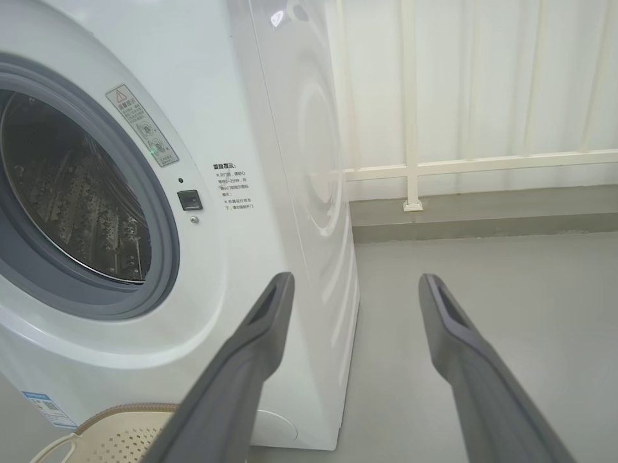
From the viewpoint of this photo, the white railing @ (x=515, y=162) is 94.2 centimetres away.
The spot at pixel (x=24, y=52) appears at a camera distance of 30.0 centimetres.
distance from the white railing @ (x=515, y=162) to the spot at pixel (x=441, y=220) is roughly 30.2 centimetres
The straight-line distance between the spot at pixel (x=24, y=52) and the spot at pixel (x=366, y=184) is 98.0 centimetres.
